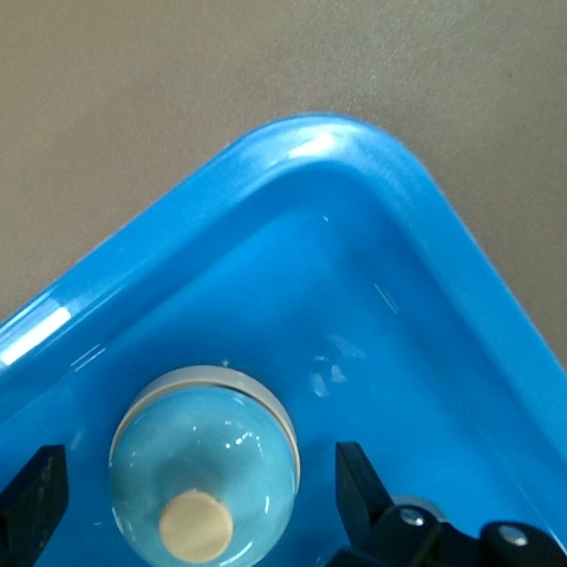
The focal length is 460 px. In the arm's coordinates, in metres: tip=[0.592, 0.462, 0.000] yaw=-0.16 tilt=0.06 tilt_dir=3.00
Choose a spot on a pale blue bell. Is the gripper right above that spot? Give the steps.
Pale blue bell: pixel (203, 467)
Going straight down, the gripper lands at: (200, 451)
Offset right in the image ≈ 0.005 m
Offset up in the image ≈ 0.012 m, after correcting for the viewing angle (in raw pixels, the point is below the landing spot)
Image right, in the arm's axes = (cos(yaw), sin(yaw)) = (cos(-0.16), sin(-0.16)) = (0.987, -0.159)
Image up, in the arm's axes = (-sin(yaw), cos(yaw)) = (0.159, 0.987)
Move = offset right · image right + offset up · image up = 0.005 · (0.987, -0.159) + 0.012 · (0.159, 0.987) = (0.007, 0.011) m
New position = tip + move = (0.592, 0.462) + (0.007, 0.011) = (0.599, 0.473) m
Distance to move = √(0.007² + 0.011²) = 0.013 m
Lined up (within 0.02 m)? 0.013 < 0.02, so yes
